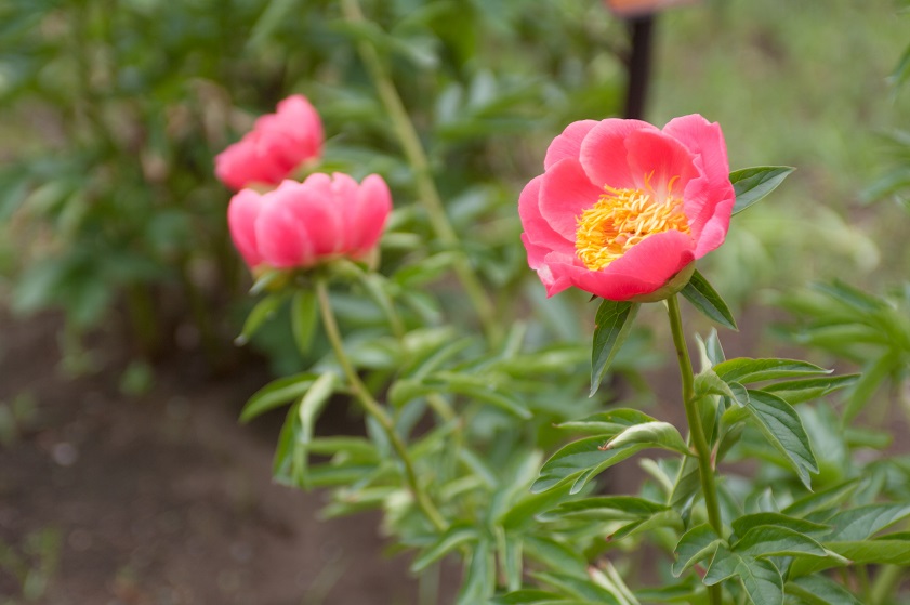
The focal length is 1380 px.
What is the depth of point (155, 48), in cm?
134.5
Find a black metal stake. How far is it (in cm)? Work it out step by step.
Position in the image: (638, 65)
Edges: (634, 118), (644, 15)
Span in the image = sqrt((644 - 634)**2 + (118 - 15)**2) = 103 px
Physical span ~ 7.8 cm
Distance = focal length * physical span / span in the image = 1380 * 7.8 / 103 = 104.5 cm
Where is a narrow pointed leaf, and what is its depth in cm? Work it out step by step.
Position in the image: (765, 369)
Edges: (714, 370), (830, 370)
Span in the image = 830 - 714 = 116 px
Physical span ~ 5.0 cm
Distance = focal length * physical span / span in the image = 1380 * 5.0 / 116 = 59.5 cm
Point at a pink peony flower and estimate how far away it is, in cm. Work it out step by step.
Position in the image: (627, 206)
Edges: (527, 249), (726, 160)
Span in the image = sqrt((726 - 527)**2 + (249 - 160)**2) = 218 px
Physical span ~ 9.6 cm
Distance = focal length * physical span / span in the image = 1380 * 9.6 / 218 = 60.8 cm
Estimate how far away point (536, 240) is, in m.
0.615
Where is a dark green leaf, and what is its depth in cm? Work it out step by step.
Position in the image: (581, 462)
Edges: (531, 485), (646, 445)
Span in the image = sqrt((646 - 531)**2 + (485 - 445)**2) = 122 px
Physical span ~ 5.3 cm
Distance = focal length * physical span / span in the image = 1380 * 5.3 / 122 = 60.0 cm
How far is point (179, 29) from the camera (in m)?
1.321
